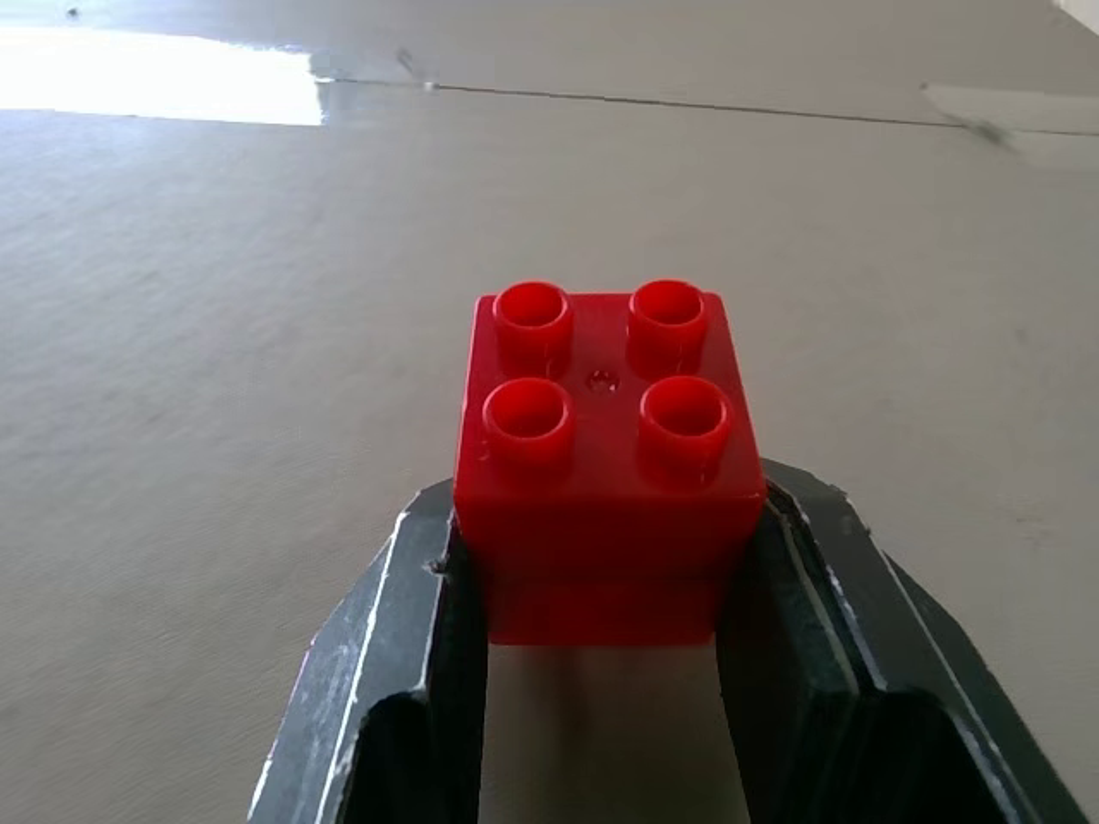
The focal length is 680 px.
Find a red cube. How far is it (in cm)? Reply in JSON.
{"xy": [608, 476], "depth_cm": 6.8}
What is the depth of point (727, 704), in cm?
7.7
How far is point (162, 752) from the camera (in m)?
0.083
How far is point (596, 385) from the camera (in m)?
0.078
